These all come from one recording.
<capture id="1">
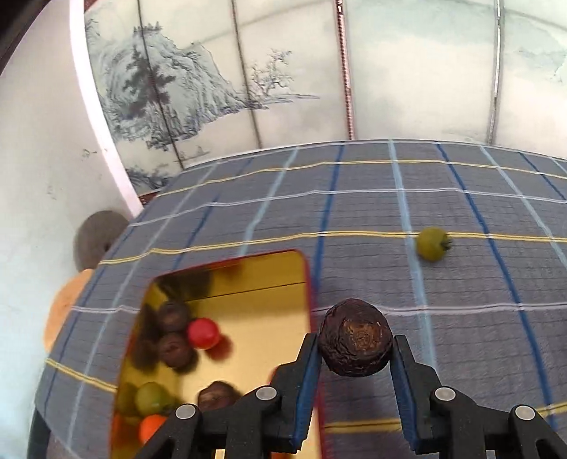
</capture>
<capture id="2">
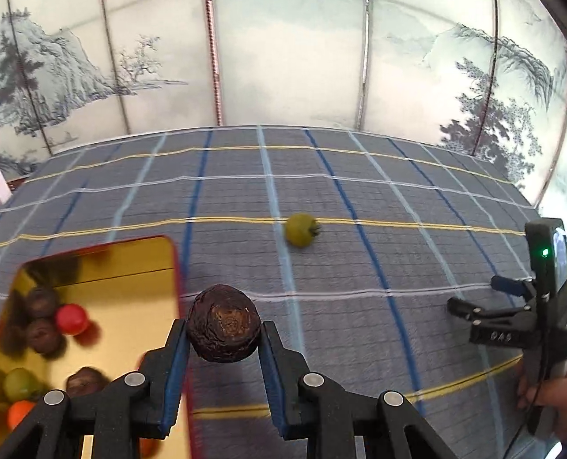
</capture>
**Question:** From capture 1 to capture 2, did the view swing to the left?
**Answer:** no

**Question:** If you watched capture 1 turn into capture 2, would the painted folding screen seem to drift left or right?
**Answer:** left

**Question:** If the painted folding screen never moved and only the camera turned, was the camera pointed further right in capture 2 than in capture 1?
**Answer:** yes

